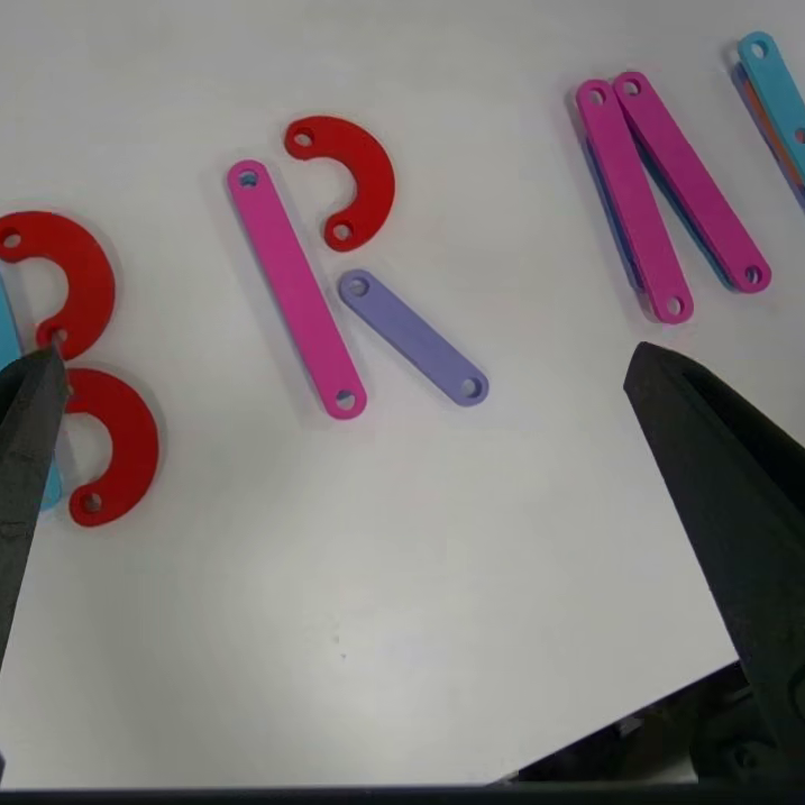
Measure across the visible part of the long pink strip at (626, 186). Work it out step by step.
True span: about 13.2 cm
Opposite edges: (587, 82), (677, 322)
Span in pixels = sqrt((677 - 587)^2 + (322 - 82)^2) = 256 px
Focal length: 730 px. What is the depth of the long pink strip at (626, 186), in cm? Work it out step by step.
Distance = focal length * true span / span in pixels = 730 * 13.2 / 256 = 37.6 cm
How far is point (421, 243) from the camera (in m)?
0.36
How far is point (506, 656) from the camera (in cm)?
32.9
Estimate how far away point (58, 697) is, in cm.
31.1
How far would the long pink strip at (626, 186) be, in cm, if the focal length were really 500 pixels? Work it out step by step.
Distance = focal length * true span / span in pixels = 500 * 13.2 / 256 = 25.8 cm
